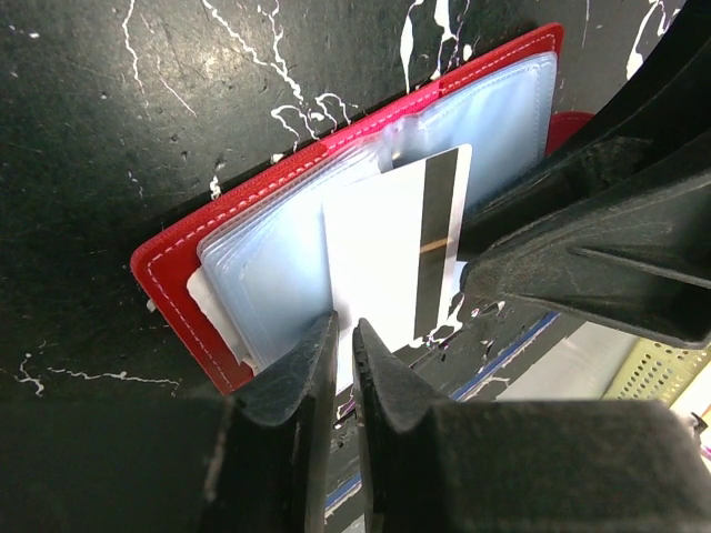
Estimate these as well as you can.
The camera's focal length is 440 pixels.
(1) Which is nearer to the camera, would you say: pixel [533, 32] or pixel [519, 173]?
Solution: Pixel [533, 32].
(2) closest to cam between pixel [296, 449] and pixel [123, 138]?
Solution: Pixel [296, 449].
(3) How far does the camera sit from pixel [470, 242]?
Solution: 16.6 centimetres.
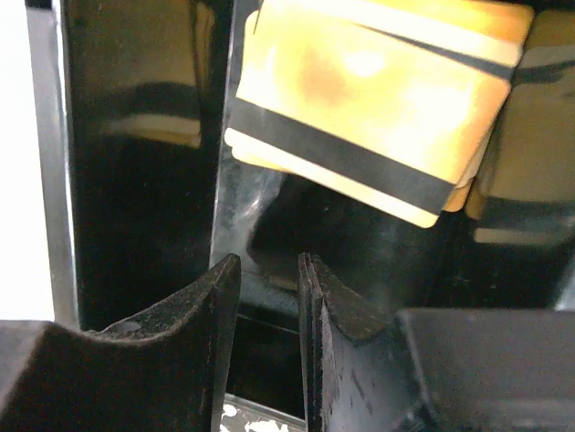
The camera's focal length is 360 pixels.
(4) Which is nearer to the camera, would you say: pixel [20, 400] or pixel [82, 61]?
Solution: Pixel [20, 400].
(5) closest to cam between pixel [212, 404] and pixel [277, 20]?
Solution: Pixel [212, 404].
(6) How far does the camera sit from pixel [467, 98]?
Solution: 11.5 centimetres.
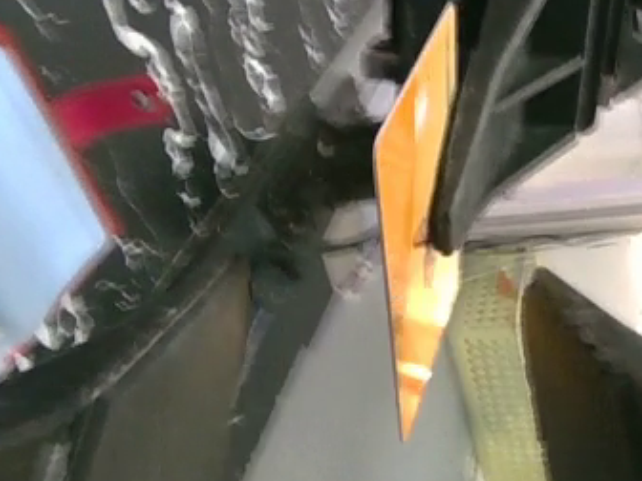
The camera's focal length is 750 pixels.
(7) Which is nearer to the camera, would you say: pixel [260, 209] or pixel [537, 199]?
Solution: Pixel [260, 209].
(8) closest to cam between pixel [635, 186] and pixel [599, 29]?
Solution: Pixel [599, 29].
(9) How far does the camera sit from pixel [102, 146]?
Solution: 34.8 centimetres.
